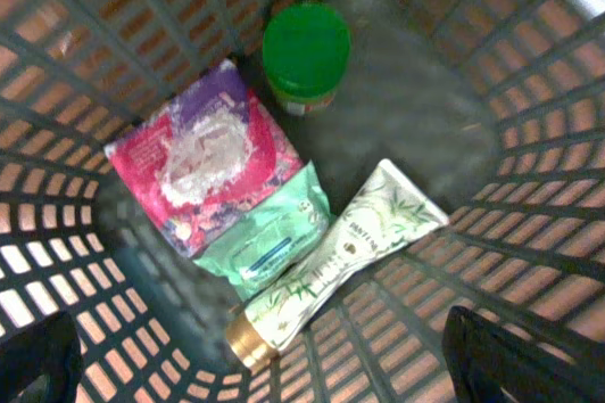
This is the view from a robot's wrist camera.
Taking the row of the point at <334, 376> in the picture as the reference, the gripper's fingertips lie above it.
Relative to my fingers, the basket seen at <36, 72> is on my left.
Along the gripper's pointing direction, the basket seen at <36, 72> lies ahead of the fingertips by 6.0 in.
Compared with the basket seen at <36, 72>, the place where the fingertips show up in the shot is lower.
